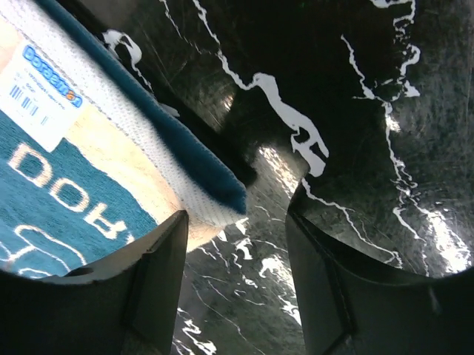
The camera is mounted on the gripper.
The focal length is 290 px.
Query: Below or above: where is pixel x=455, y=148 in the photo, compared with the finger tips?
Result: In the photo, pixel x=455, y=148 is above the finger tips.
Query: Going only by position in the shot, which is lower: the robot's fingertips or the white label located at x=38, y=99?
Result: The robot's fingertips are lower in the shot.
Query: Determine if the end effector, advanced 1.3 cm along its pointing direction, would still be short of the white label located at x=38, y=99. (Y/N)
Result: Y.
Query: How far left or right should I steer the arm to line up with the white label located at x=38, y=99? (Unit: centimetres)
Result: Looks like 8.9 cm left.
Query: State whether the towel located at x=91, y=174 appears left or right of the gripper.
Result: Pretty sure it's left.
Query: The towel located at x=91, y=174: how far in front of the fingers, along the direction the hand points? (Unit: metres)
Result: 0.024 m.
